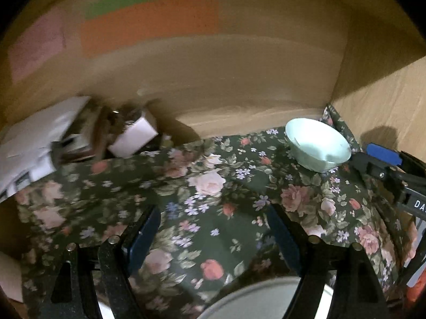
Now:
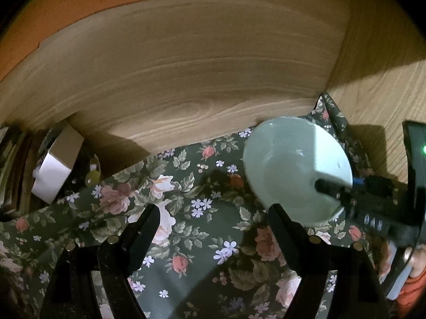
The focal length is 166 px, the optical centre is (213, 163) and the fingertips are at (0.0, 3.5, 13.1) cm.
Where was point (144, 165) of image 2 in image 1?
[203, 142]
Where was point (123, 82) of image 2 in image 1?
[195, 84]
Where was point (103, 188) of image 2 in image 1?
[176, 151]
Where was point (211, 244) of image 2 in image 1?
[251, 197]
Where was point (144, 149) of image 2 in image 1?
[198, 136]
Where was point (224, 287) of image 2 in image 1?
[260, 228]
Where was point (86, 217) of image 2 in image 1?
[157, 172]
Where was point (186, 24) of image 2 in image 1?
[240, 52]
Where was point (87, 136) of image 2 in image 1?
[157, 119]
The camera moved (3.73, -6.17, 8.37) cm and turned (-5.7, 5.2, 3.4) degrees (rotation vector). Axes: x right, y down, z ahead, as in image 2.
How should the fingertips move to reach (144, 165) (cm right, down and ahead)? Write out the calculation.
Match in image 1: (203, 142)
Lens distortion: too large to triangulate
Depth ≈ 18.4 cm
Right of the camera ≈ -8.2 cm
Down from the camera ≈ 0.1 cm
From the fingertips = (right, down, depth) − fingertips = (-8.2, 0.1, 18.4) − (0.0, 3.5, 13.1) = (-8.2, -3.4, 5.3) cm
Between the fingers? no
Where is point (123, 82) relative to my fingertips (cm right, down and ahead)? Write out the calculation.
Match in image 1: (195, 84)
Lens distortion: too large to triangulate
Depth ≈ 14.0 cm
Right of the camera ≈ -9.5 cm
Down from the camera ≈ -8.6 cm
From the fingertips = (right, down, depth) − fingertips = (-9.5, -8.6, 14.0) − (0.0, 3.5, 13.1) = (-9.5, -12.1, 0.9) cm
Between the fingers? no
